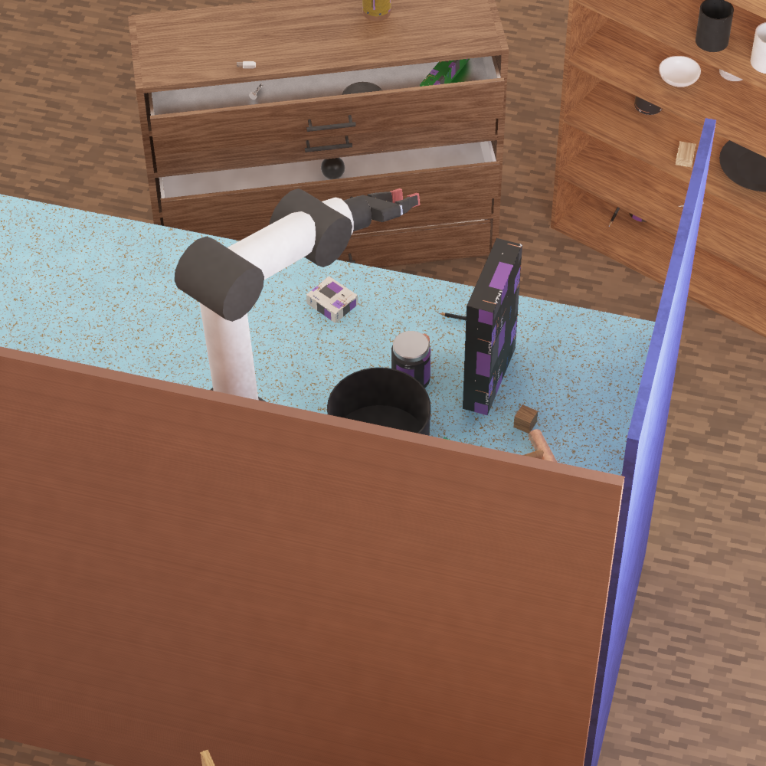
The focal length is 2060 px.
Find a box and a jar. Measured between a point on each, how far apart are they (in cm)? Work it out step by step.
Box: pixel (491, 325), depth ≈ 387.1 cm
Jar: pixel (412, 355), depth ≈ 403.6 cm
Offset in the image plane ≈ 15.6 cm
Depth offset = 403.6 − 387.1 = 16.5 cm
Straight-line distance = √(offset in the image plane² + depth offset²) = √(15.6² + 16.5²) = 22.7 cm
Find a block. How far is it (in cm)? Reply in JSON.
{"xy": [525, 419], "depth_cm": 403.1}
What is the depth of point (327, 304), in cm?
423.0
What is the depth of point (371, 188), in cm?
511.1
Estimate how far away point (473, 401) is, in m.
4.062
